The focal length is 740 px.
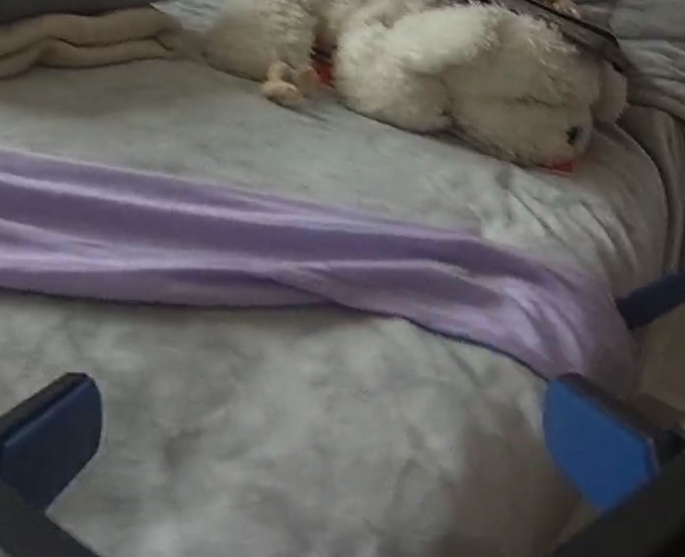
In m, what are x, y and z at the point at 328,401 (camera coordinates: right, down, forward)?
(-0.004, 0.038, 0.226)

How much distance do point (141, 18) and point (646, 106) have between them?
0.42 m

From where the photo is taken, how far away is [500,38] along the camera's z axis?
0.45 metres

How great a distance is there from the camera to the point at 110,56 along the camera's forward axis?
0.44m

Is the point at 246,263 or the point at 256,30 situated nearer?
the point at 246,263

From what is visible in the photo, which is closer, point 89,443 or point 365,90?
point 89,443

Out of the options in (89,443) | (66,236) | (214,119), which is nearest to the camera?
(89,443)

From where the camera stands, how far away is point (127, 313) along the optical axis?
0.24m

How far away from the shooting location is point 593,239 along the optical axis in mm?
397

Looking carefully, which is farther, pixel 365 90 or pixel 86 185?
pixel 365 90

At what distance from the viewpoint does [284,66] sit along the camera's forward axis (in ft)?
1.50

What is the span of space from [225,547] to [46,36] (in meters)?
0.35

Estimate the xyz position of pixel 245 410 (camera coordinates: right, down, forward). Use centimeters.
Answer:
(-2.8, 3.9, 21.3)

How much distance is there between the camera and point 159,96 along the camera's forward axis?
0.41 metres

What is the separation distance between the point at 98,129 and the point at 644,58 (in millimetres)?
482

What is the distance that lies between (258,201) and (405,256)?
0.220 ft

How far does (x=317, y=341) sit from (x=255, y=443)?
0.187 feet

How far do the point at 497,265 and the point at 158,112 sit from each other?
0.20 meters

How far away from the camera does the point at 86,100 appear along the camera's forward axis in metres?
0.38

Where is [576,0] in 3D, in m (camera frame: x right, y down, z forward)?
(0.217, -0.251, 0.624)

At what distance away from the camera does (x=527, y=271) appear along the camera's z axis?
323 mm

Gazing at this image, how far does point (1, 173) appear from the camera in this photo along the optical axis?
0.28 metres

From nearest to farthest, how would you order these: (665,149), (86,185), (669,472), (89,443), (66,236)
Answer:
(669,472), (89,443), (66,236), (86,185), (665,149)
